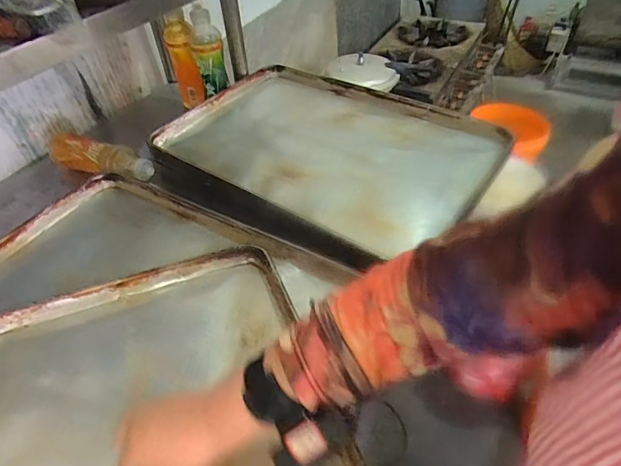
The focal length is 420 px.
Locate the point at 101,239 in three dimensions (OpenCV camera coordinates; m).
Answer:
(-0.347, 0.010, 0.697)

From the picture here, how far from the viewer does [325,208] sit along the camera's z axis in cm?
66.5

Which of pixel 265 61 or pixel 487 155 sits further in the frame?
pixel 265 61

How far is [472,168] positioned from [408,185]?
130mm

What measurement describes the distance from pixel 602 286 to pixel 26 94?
1.03 meters

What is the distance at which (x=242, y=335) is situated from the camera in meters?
0.54

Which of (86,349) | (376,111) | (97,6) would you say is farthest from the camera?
(376,111)

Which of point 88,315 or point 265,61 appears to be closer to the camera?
point 88,315

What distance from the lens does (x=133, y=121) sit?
1.10m

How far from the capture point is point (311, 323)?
350 mm

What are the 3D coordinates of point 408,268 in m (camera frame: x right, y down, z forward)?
(0.075, 0.027, 0.323)

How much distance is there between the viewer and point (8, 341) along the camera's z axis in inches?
21.44

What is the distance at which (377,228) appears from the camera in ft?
2.10

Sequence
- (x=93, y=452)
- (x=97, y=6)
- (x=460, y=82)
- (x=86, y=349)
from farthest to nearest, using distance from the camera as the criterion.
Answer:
(x=460, y=82)
(x=97, y=6)
(x=86, y=349)
(x=93, y=452)

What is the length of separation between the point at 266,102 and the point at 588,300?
85.0 cm

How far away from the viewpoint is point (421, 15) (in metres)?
2.53

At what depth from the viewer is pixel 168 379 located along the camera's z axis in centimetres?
48.8

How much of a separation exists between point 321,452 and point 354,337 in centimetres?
9.3

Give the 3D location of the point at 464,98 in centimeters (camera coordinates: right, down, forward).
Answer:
(77.3, -67.4, 210.5)

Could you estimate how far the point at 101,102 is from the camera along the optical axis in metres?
1.01

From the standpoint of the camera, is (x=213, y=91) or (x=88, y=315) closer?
(x=88, y=315)

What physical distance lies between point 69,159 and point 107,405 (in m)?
0.54

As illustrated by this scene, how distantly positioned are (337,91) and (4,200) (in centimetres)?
72.7
